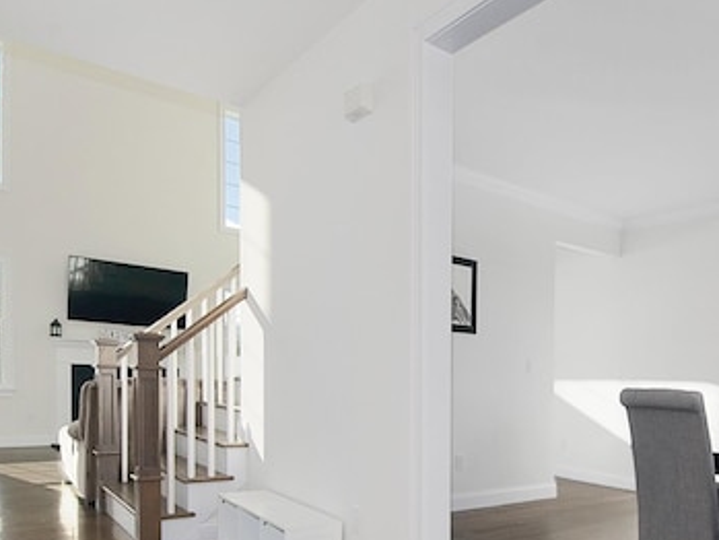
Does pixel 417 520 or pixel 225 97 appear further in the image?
pixel 225 97

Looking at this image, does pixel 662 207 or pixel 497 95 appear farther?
pixel 662 207

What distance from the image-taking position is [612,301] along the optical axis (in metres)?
6.20

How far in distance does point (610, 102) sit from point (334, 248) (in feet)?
6.16

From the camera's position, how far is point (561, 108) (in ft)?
12.5

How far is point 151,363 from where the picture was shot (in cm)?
366

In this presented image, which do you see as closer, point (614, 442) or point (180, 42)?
point (180, 42)

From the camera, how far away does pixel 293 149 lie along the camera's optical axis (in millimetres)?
3549

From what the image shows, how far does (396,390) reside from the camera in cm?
255

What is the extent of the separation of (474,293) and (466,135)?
4.41 ft

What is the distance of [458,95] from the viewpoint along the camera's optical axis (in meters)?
3.77

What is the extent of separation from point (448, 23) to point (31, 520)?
4.01 meters

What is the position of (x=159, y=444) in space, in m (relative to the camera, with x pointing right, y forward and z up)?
(-1.11, 3.63, -0.99)

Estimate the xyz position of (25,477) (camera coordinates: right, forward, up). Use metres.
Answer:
(-3.05, 5.99, -1.92)

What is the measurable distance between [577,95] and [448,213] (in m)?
1.59

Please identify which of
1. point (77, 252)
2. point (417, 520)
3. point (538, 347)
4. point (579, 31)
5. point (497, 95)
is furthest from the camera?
point (77, 252)

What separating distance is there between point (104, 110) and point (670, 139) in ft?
25.2

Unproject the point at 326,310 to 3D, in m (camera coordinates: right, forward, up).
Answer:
(-0.15, 3.12, -0.20)

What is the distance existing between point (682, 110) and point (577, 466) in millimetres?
3795

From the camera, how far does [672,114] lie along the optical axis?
3796 mm

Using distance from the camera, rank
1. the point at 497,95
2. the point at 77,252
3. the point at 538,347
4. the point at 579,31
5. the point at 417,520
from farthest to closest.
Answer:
the point at 77,252, the point at 538,347, the point at 497,95, the point at 579,31, the point at 417,520

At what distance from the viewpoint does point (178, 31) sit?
337cm

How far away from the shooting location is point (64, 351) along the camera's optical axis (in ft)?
28.4
